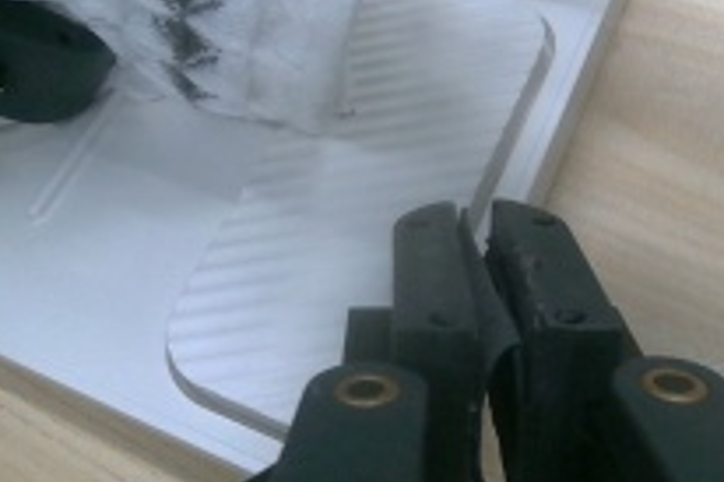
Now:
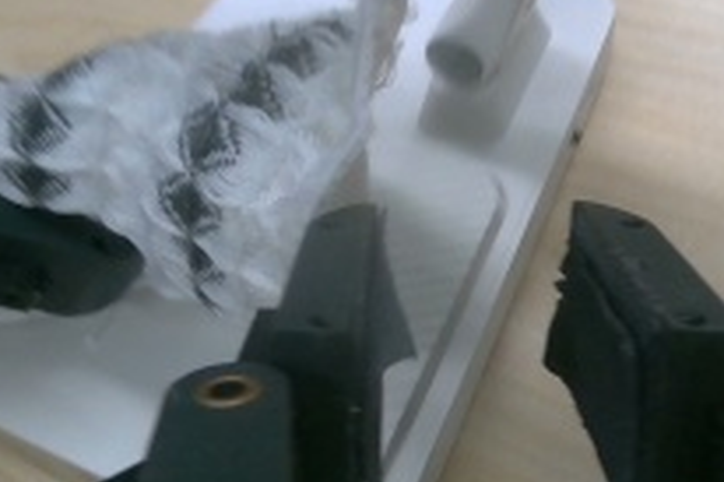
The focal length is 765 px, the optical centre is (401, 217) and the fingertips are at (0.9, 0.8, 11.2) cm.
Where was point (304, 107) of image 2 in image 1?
out of view
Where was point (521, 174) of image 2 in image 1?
[571, 11]
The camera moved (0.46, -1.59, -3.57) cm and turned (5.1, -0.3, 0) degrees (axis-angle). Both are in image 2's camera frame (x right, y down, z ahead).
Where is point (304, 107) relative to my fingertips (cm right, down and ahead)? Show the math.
In image 1: out of view, so can't triangulate
Depth ≈ 10.1 cm
Right of the camera = (x - centre x) * depth / focal length = (304 - 401) * 10.1 / 765 = -1.3 cm
Down from the camera = (y - centre y) * depth / focal length = (107 - 217) * 10.1 / 765 = -1.5 cm
Offset = (right, down, depth) - fingertips = (-1.3, -1.5, 10.1) - (0.9, 0.8, 11.2) = (-2.2, -2.3, -1.1) cm
Between the fingers? no
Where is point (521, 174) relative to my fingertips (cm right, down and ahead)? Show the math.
In image 1: (571, 11)
Lens distortion: small
With the camera's turn undone = (571, 11) rotated by (-5.1, 0.3, 0) degrees = (572, 82)
Shift in y = 82 - 174 = -92 px
Pixels from centre = 82 - 217 = -135 px
Depth = (focal length * move down - pixels from centre * move ahead) / shift = (765 * (-1.59) - (-135) * (-3.57)) / (-92) = (-1216.35 - 481.95) / (-92) = -1698.3 / (-92) = 18.5 cm
Right of the camera = (x - centre x) * depth / focal length = (521 - 401) * 18.5 / 765 = 2.9 cm
Down from the camera = (y - centre y) * depth / focal length = (174 - 217) * 18.5 / 765 = -1.0 cm
Offset = (right, down, depth) - fingertips = (2.9, -1.0, 18.5) - (0.9, 0.8, 11.2) = (2.0, -1.8, 7.3) cm
Between the fingers? no
